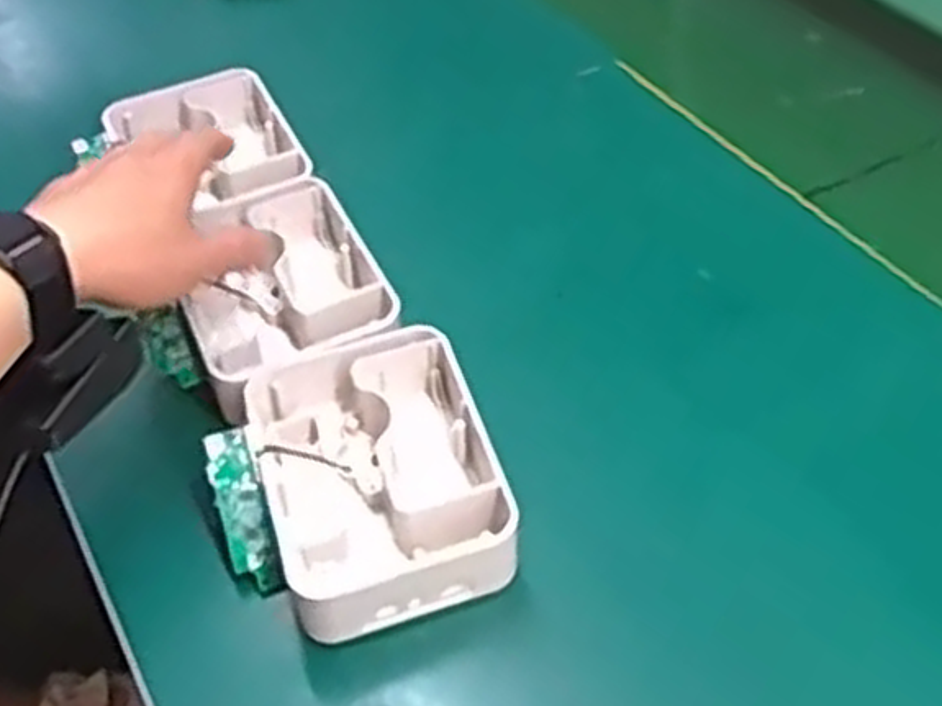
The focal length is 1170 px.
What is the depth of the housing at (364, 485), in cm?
53.8
